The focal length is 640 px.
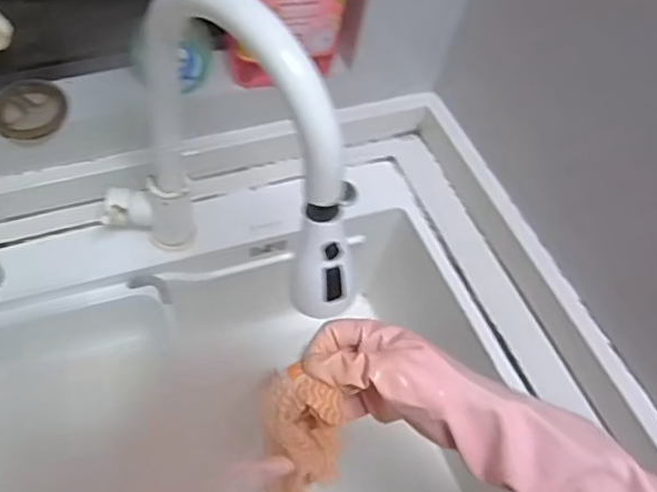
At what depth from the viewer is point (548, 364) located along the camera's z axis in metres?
0.732

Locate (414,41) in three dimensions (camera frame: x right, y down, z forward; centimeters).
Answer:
(9.6, -24.0, 75.8)

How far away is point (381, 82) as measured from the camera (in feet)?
2.562

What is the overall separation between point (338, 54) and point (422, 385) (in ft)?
1.449

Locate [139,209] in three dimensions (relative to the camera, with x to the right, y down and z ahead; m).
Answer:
(-0.207, -0.040, 0.671)

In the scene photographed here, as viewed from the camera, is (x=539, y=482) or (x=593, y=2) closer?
(x=539, y=482)

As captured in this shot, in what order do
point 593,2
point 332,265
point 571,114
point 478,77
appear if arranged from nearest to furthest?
point 332,265 < point 593,2 < point 571,114 < point 478,77

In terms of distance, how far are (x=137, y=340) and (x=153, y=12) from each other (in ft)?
1.240

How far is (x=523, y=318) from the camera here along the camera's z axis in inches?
29.44

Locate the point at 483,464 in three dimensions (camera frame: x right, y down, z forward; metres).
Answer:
(0.093, 0.137, 0.434)

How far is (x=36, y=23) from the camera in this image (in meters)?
0.653

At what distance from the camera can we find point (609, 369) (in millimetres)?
670

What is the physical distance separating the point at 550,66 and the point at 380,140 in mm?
226

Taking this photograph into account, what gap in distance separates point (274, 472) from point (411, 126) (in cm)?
52.6

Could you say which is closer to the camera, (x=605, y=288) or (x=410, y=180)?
(x=605, y=288)

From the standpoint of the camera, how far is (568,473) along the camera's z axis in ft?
1.338

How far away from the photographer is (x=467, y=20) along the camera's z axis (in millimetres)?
753

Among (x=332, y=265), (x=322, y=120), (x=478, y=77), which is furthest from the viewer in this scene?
(x=478, y=77)

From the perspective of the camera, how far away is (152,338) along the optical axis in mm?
701

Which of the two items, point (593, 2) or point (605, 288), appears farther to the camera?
point (605, 288)

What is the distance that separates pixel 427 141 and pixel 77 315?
0.489 m

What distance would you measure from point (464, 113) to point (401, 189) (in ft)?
0.382

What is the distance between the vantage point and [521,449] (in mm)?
416
